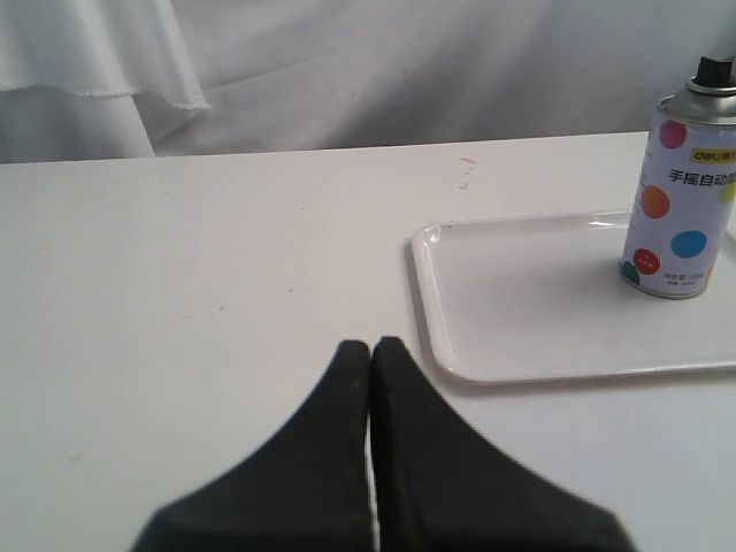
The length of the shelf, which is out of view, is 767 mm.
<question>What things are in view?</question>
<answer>Spray can, white tray, table, white cloth, black gripper</answer>
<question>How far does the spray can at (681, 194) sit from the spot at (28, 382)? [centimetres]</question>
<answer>approximately 45.8 centimeters</answer>
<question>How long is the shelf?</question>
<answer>The shelf is 767 mm long.</answer>
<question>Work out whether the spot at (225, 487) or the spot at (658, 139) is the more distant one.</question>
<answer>the spot at (658, 139)</answer>
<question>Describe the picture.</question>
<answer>A spray can with colourful dots stands on a white tray on a pale table, with a black gripper in the foreground and white cloth behind.</answer>
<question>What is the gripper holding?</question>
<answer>Nothing</answer>
